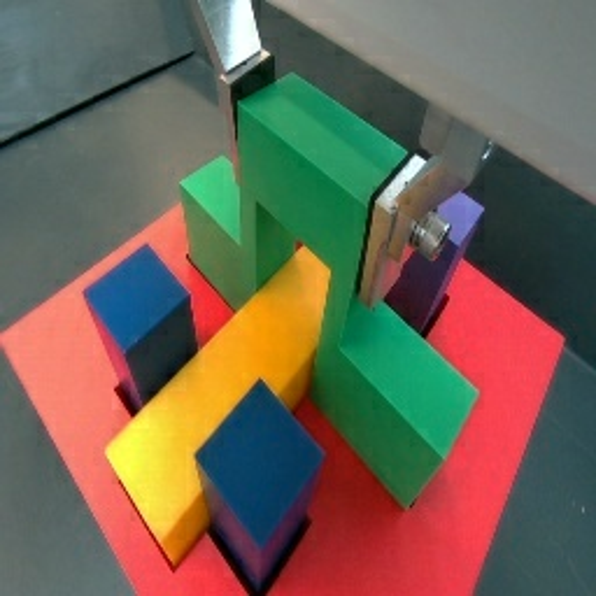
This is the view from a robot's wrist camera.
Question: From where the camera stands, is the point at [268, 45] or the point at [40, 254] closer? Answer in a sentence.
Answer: The point at [40, 254] is nearer.

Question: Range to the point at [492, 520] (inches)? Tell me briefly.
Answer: Around 6.5 inches.

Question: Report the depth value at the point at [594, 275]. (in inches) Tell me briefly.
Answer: About 10.1 inches from the camera.

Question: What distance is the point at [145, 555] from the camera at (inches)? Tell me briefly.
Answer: Maybe 5.8 inches.

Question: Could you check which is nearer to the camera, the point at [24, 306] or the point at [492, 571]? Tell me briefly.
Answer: The point at [492, 571], it seems.

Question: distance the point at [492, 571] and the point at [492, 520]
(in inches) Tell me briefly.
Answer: roughly 2.4 inches

